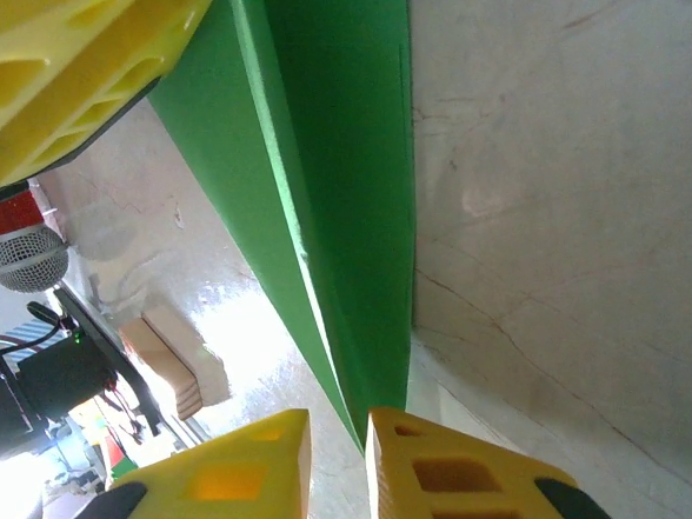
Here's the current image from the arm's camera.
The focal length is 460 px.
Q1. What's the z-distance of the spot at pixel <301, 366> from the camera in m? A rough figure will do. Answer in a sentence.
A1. The depth is 0.14m.

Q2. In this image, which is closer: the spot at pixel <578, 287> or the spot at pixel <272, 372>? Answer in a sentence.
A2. The spot at pixel <578, 287> is the nearer one.

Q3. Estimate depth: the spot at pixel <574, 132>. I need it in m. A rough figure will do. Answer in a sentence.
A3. It's roughly 0.06m from the lens.

